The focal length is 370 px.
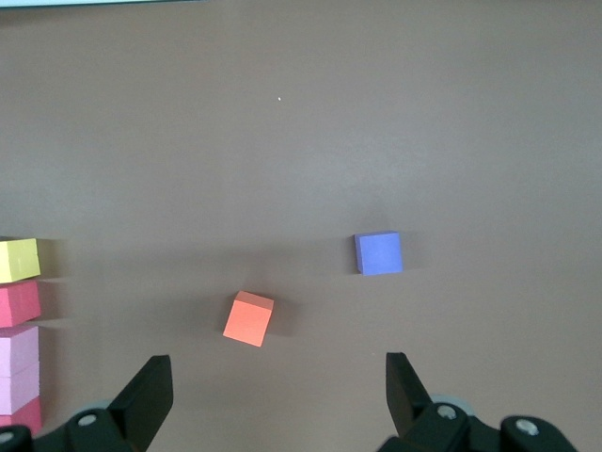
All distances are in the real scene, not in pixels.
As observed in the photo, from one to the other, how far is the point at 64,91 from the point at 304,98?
393mm

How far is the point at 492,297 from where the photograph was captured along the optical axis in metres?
0.607

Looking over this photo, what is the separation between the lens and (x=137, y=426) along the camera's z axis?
0.118m

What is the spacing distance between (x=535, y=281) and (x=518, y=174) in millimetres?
180

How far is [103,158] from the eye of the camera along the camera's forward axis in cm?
59.6

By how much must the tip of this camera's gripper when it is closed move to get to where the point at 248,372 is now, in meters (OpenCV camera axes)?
(-0.082, 0.187, 0.453)

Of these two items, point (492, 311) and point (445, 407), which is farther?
point (492, 311)

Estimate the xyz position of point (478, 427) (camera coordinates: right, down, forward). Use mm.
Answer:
(50, 57, 103)

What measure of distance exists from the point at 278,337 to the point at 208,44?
49.4cm

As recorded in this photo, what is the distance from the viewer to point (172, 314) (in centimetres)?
61.1

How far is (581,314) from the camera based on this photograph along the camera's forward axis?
1.994 feet

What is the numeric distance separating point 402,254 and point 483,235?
0.457 ft

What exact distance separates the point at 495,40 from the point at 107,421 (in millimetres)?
699

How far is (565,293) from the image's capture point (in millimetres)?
606

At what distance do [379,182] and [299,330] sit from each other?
28.1 cm

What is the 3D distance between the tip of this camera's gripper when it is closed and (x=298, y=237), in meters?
0.441

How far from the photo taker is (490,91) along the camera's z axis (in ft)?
1.923

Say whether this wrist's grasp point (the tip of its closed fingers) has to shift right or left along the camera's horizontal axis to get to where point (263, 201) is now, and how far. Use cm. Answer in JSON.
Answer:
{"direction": "left", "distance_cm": 5.4}

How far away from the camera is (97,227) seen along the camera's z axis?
60.3 cm

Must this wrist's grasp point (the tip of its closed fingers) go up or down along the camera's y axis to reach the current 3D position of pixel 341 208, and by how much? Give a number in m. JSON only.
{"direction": "up", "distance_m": 0.091}

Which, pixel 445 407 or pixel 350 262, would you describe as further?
pixel 350 262

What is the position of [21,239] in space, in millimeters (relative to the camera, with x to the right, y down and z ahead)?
(-472, 20, 603)

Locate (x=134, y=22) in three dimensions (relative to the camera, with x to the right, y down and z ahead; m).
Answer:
(-0.274, -0.332, 0.583)

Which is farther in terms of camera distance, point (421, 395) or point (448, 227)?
point (448, 227)

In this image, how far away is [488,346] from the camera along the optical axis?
2.008 ft
